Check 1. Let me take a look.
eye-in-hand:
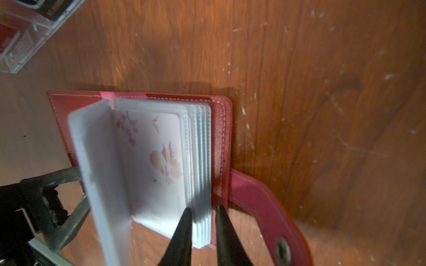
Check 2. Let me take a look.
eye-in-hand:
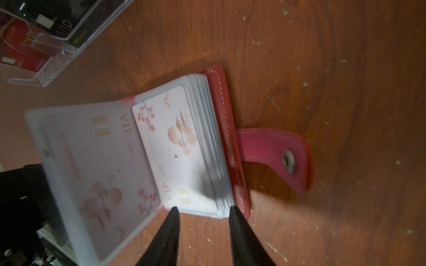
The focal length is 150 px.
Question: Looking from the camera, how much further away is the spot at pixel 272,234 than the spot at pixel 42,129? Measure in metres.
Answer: That's about 0.031 metres.

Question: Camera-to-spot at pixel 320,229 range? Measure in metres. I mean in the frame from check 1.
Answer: Approximately 0.083 metres.

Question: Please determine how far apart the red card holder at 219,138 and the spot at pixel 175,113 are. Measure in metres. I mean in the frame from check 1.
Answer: It comes to 0.028 metres.

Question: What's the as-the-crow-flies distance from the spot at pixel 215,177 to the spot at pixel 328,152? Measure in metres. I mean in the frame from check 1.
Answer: ~0.059 metres

